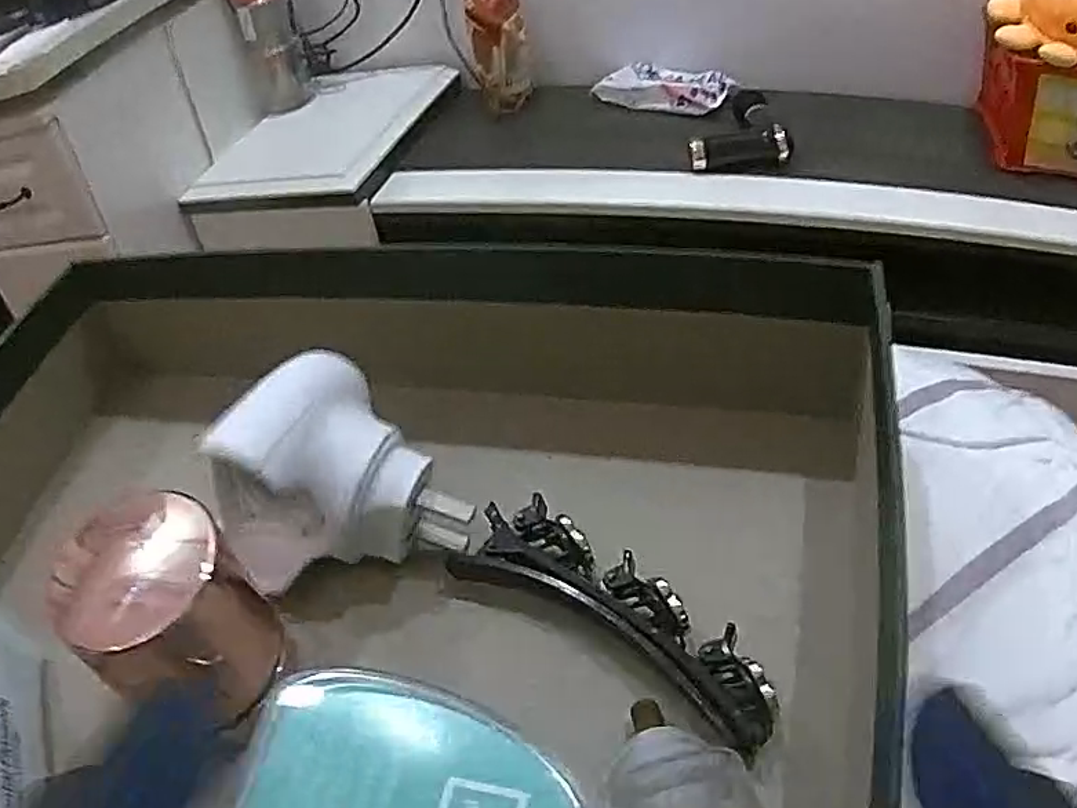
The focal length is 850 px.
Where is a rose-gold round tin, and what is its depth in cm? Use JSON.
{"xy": [162, 592], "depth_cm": 16.8}
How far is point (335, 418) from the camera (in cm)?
21.3
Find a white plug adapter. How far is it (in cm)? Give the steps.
Location: (313, 440)
Endpoints: (240, 396), (376, 559)
Size in the image = sqrt((376 - 240)^2 + (559 - 396)^2) = 212 px
Physical size: about 5.5 cm
Depth = focal length * physical size / size in the image = 850 * 5.5 / 212 = 22.1 cm
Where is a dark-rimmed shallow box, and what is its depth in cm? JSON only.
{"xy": [886, 557], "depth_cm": 15.7}
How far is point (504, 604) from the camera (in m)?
0.22
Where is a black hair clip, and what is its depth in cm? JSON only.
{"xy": [623, 599], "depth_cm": 20.0}
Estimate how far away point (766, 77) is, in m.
1.14
